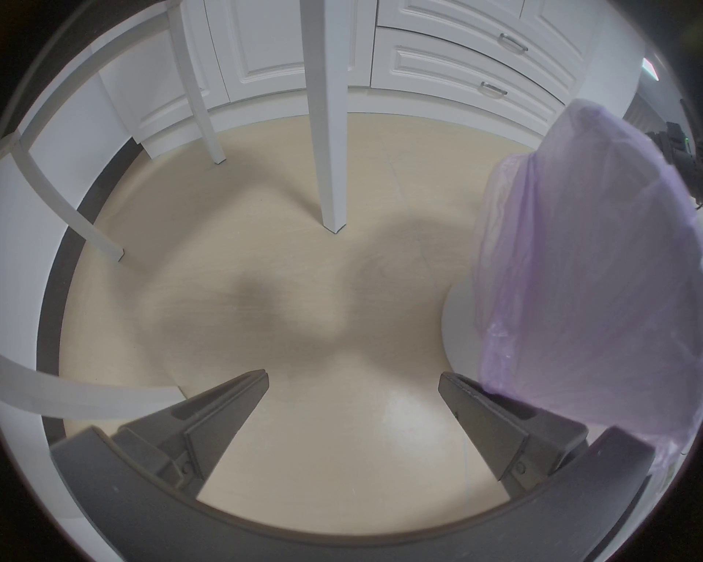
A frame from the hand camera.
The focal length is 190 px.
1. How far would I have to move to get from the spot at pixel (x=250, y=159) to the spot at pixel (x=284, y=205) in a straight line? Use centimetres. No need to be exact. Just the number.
20
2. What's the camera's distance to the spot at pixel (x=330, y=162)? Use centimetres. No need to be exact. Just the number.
17
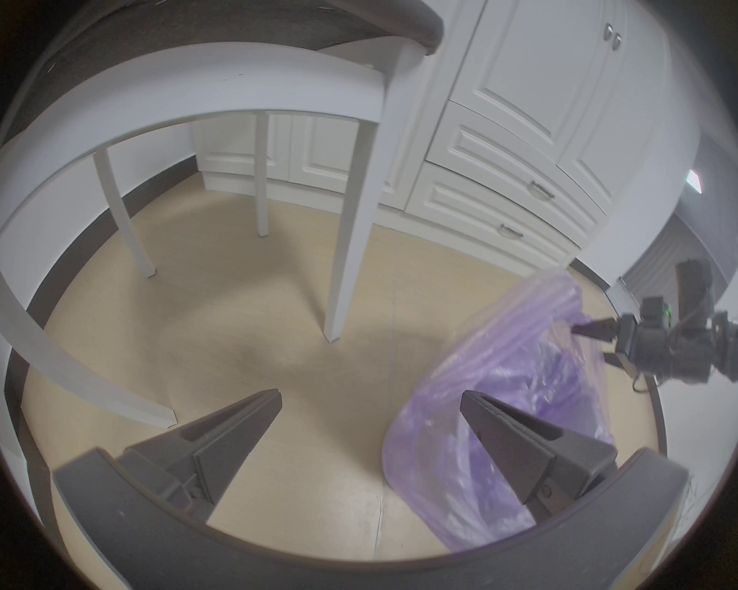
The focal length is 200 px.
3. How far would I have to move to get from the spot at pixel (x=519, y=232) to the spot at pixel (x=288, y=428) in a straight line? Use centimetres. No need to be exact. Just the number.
89
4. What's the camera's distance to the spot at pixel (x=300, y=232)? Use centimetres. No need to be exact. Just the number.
57
